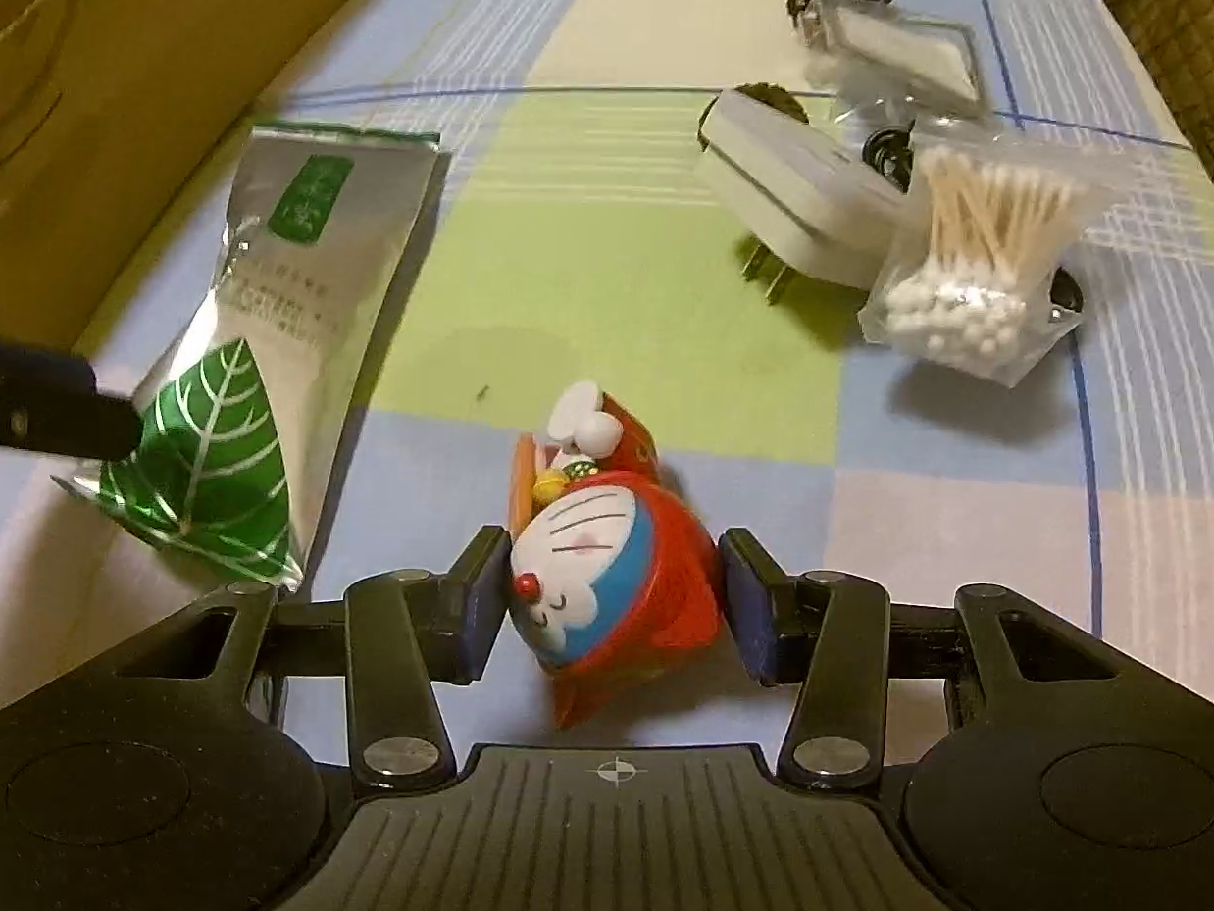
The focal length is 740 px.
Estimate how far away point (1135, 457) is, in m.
0.168
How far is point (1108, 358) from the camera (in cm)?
18.9
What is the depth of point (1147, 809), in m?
0.041
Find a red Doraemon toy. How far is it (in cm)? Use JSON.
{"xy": [614, 599], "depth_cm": 11.0}
